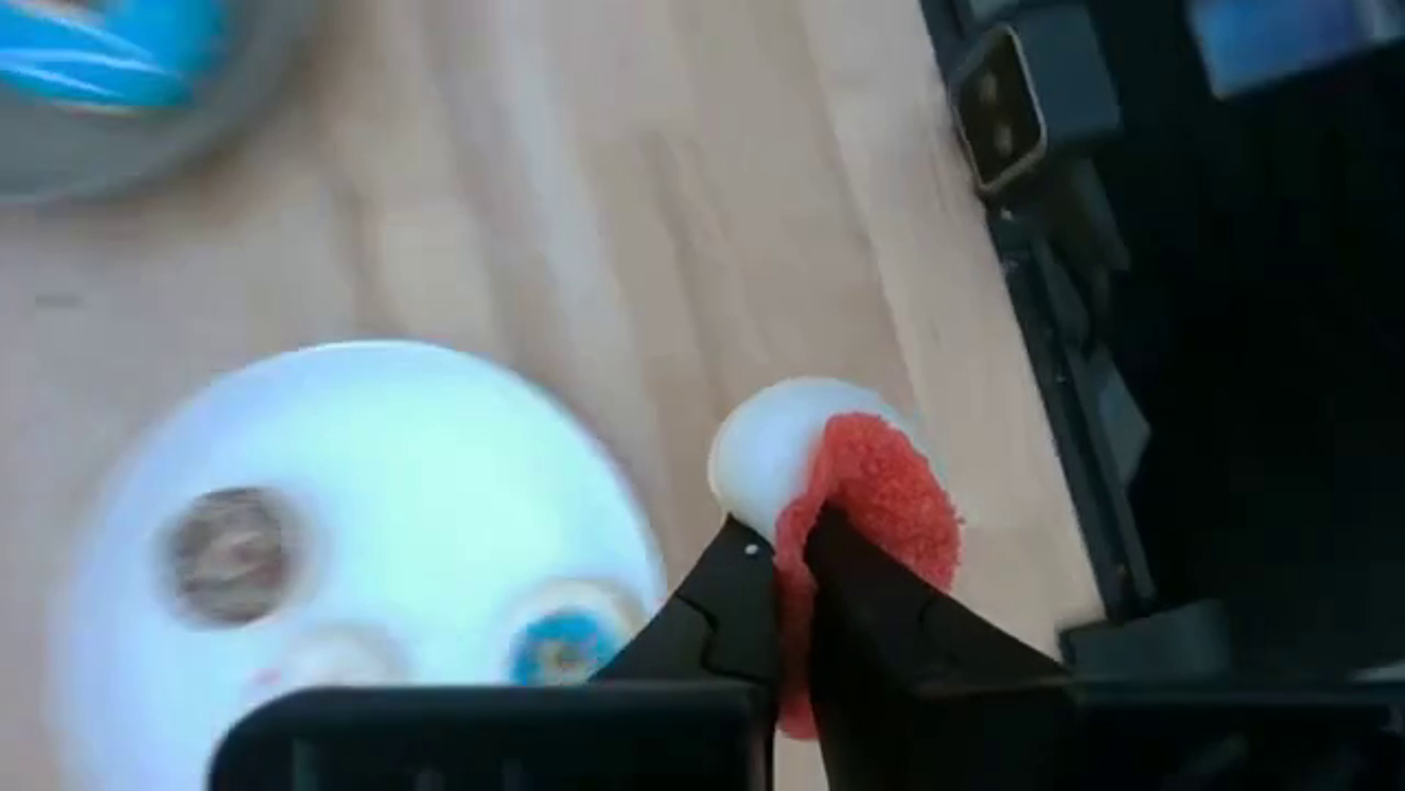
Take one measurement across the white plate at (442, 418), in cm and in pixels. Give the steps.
Actual size: about 19.9 cm
Edges: (53, 624), (618, 465)
Size in pixels = sqrt((618 - 53)^2 + (624 - 465)^2) = 587 px
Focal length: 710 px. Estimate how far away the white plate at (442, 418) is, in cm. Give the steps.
Distance from the camera = focal length * actual size / size in pixels = 710 * 19.9 / 587 = 24.1 cm
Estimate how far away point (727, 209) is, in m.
0.26
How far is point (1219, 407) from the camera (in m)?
0.26
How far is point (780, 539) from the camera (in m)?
0.09
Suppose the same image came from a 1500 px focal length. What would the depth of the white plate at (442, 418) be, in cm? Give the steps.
Distance from the camera = focal length * actual size / size in pixels = 1500 * 19.9 / 587 = 50.9 cm
